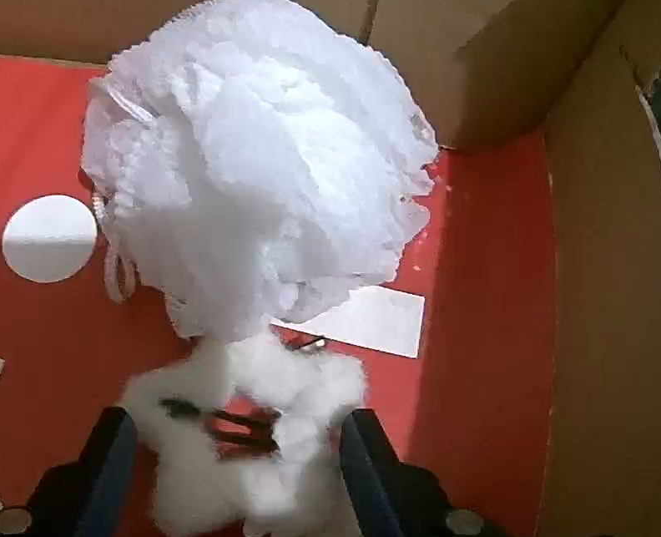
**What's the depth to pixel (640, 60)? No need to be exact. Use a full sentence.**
The camera sees pixel (640, 60) at a depth of 11cm.

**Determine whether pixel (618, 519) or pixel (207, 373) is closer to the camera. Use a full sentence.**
Comparing pixel (618, 519) with pixel (207, 373), the nearer to the camera is pixel (618, 519).

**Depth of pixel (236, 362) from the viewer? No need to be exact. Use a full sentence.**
Pixel (236, 362) has a depth from the camera of 13cm.

